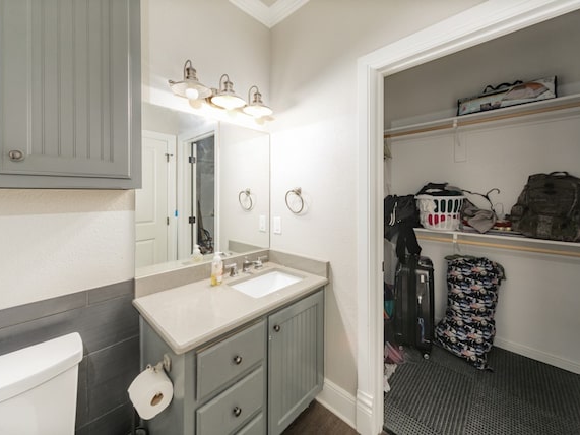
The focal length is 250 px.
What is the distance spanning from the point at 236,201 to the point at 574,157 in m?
2.51

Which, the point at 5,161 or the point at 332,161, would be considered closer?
the point at 5,161

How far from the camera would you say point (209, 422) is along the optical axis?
1008 millimetres

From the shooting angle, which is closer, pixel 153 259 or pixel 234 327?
pixel 234 327

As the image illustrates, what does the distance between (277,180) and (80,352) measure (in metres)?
1.42

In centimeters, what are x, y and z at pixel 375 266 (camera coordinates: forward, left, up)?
(141, -50, -29)

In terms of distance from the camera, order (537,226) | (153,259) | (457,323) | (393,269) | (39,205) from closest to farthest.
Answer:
(39,205), (153,259), (537,226), (457,323), (393,269)

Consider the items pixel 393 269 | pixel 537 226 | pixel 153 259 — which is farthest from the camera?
pixel 393 269

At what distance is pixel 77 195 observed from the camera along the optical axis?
46.4 inches

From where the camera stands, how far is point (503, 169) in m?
1.97

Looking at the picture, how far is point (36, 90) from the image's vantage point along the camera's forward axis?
33.6 inches

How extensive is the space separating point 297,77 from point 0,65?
145 centimetres

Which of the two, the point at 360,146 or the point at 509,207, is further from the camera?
the point at 509,207

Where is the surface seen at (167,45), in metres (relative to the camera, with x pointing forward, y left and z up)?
(1.41, 0.68, 0.97)

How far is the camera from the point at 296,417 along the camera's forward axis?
4.69 ft

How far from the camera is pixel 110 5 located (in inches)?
38.9

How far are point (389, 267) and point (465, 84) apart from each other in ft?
6.13

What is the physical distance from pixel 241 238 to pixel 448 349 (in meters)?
2.02

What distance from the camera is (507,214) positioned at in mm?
1958

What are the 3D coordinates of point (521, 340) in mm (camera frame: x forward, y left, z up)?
(1961, -1948, -1034)

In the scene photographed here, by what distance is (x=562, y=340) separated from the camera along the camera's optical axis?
1779 millimetres

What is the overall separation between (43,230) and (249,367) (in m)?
1.08

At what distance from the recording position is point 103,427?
126 cm
